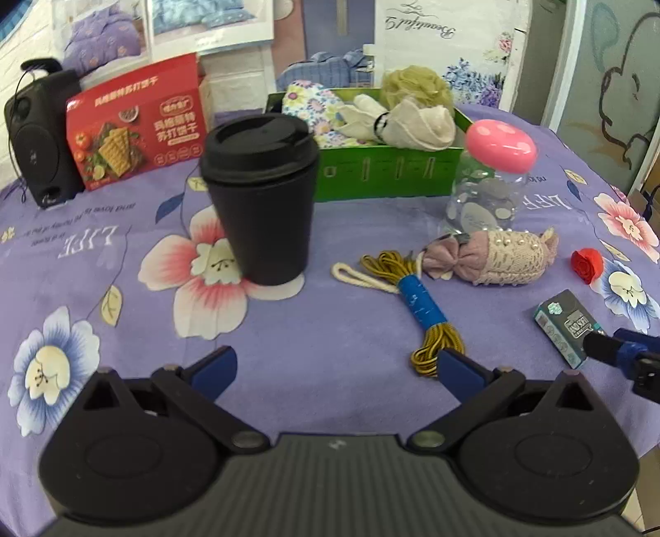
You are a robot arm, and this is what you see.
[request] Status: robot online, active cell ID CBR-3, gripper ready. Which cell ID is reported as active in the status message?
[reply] The active cell ID is CBR-3.
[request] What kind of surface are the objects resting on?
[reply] The objects are resting on a purple cloth with a floral pattern.
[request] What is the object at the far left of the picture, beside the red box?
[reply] A black speaker
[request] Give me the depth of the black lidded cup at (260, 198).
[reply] 7.1 in.
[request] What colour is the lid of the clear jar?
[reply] Pink
